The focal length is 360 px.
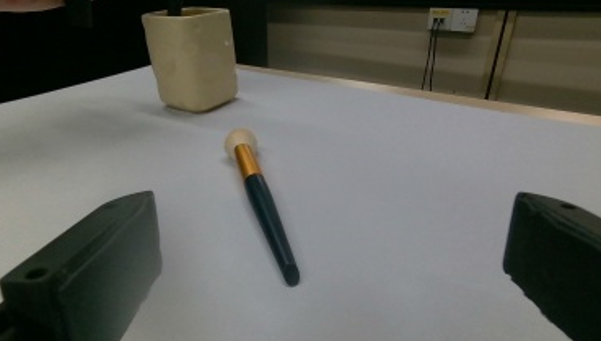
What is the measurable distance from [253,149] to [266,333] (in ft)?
0.561

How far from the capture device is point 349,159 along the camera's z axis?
1.035 feet

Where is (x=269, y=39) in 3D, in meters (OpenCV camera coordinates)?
(-0.155, -0.653, 1.787)

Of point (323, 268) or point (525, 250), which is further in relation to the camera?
point (323, 268)

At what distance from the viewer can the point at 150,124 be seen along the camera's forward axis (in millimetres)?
402

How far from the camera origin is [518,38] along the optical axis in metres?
1.275

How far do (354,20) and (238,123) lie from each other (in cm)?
131.6

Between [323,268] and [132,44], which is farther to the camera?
[132,44]

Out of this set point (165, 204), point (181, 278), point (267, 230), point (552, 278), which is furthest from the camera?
point (165, 204)

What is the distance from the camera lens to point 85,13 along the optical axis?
1.164 feet

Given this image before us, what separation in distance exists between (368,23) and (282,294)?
152.0 cm

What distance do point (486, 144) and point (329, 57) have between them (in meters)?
1.432

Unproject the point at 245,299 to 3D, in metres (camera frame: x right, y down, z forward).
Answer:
(-0.029, 0.068, 0.184)

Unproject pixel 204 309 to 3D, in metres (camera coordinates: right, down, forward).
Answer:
(-0.049, 0.071, 0.179)

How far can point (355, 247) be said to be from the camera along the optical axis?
0.708ft

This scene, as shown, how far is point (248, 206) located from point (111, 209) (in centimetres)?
18.1

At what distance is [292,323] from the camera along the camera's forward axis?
170 mm

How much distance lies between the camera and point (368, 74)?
1613 mm

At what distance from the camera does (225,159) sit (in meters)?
0.324

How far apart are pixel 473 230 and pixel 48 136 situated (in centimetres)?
42.5

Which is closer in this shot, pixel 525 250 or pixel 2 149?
pixel 525 250

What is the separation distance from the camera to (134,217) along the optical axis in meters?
0.075

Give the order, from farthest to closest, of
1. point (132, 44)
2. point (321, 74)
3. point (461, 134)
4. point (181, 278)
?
1. point (321, 74)
2. point (132, 44)
3. point (461, 134)
4. point (181, 278)
